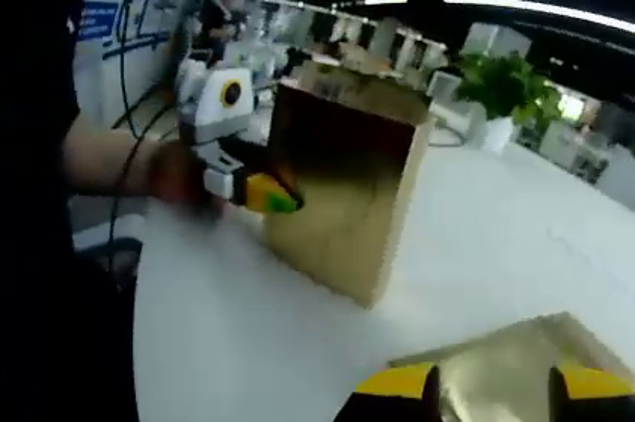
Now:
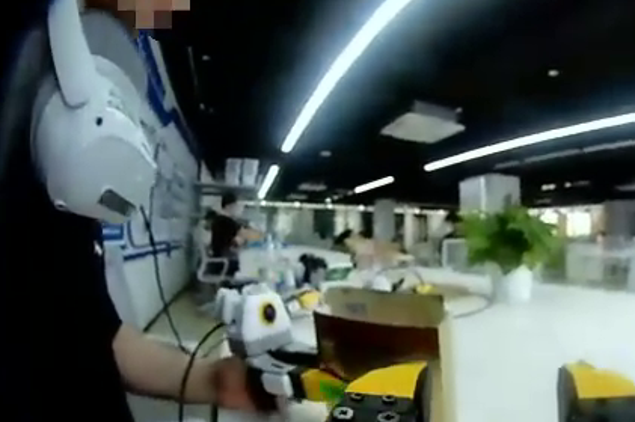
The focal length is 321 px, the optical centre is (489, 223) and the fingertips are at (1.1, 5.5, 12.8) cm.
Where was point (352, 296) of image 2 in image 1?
[328, 74]
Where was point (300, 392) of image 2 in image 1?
[241, 197]
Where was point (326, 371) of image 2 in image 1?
[273, 176]
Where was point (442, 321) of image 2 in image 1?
[421, 123]
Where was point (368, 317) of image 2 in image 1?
[338, 99]
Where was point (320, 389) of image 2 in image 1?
[262, 199]
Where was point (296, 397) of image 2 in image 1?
[235, 200]
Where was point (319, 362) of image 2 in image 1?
[268, 161]
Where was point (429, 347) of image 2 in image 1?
[395, 155]
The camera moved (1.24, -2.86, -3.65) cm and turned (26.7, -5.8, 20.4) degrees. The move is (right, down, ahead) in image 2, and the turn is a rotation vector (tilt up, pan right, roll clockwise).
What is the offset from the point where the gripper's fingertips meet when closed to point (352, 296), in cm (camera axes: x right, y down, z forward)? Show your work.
In image 1: (328, 74)
Lens distortion: too large to triangulate
Estimated depth ≈ 26.1 cm
Right of the camera ≈ -12.2 cm
Down from the camera ≈ 6.5 cm
Offset = (right, down, depth) − fingertips = (-12.2, 6.5, 26.1) − (1.1, 5.5, 12.8) = (-13.3, 1.0, 13.3) cm
Would the fingertips close on that exact spot? no
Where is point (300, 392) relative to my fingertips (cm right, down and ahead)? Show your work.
In image 1: (241, 197)
Lens distortion: too large to triangulate
Estimated depth ≈ 22.3 cm
Right of the camera ≈ -17.1 cm
Down from the camera ≈ 15.3 cm
Offset = (right, down, depth) − fingertips = (-17.1, 15.3, 22.3) − (1.1, 5.5, 12.8) = (-18.2, 9.8, 9.5) cm
Would the fingertips close on that exact spot? no
